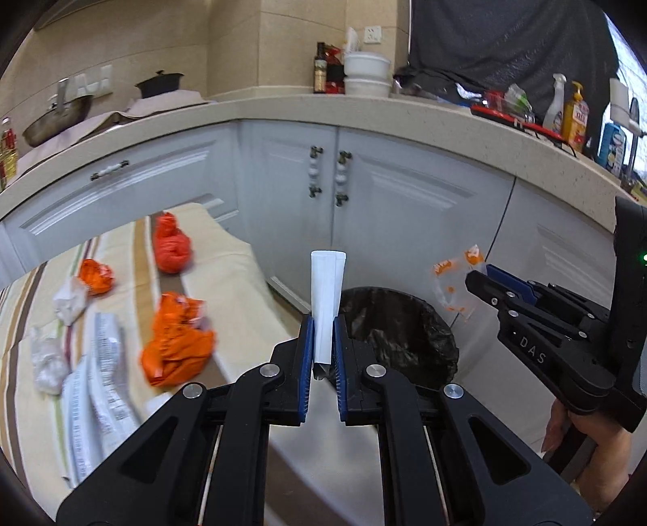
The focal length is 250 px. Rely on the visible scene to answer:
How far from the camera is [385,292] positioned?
492 millimetres

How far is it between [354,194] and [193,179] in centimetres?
49.0

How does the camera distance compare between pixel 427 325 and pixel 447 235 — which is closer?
pixel 447 235

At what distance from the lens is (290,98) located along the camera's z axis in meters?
0.456

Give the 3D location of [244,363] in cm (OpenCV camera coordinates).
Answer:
(-6.0, 7.7, 17.0)

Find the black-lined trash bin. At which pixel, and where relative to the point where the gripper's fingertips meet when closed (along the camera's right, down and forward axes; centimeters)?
[400, 332], offset (15.8, 11.1, 35.6)

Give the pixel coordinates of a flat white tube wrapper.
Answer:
(326,291)

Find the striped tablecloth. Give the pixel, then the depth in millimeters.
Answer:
(226, 259), 272 millimeters

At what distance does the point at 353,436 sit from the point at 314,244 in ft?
1.828

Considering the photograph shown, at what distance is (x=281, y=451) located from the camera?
119 millimetres

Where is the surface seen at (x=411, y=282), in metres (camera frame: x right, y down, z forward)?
(0.178, 0.043, 0.489)

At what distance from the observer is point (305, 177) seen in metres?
0.570

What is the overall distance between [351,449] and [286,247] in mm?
683

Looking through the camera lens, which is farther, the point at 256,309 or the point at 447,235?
the point at 447,235

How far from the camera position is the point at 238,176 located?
0.763 meters

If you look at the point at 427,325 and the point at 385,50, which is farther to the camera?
the point at 385,50

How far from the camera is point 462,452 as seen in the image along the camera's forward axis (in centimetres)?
4.0

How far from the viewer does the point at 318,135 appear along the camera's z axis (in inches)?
19.09

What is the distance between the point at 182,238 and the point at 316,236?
0.418 meters

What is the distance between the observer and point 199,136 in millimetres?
591
